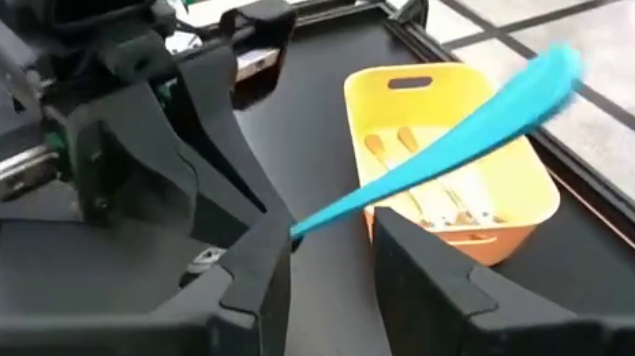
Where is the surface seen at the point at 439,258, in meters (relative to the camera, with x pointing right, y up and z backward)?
(0.021, -0.014, -0.080)

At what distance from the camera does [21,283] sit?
409 millimetres

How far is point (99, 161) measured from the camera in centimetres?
15.3

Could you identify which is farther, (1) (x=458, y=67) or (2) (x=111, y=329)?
(1) (x=458, y=67)

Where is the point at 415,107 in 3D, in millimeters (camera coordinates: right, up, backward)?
(109, 80, -505)

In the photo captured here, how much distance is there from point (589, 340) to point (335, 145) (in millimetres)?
486

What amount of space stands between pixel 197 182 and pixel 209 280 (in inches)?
3.78

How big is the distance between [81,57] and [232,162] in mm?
69

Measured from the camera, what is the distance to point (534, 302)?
0.217 feet

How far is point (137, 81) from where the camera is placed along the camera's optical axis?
161 mm

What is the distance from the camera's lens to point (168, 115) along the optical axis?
0.599 ft

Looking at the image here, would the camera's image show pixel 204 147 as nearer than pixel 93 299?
Yes

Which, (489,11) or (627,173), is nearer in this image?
(627,173)

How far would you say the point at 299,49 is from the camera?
67.5cm

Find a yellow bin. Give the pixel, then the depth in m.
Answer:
[449,191], 0.455 m

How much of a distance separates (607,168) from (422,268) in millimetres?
1685

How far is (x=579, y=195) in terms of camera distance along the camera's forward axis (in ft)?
1.499

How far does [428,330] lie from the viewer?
76 millimetres
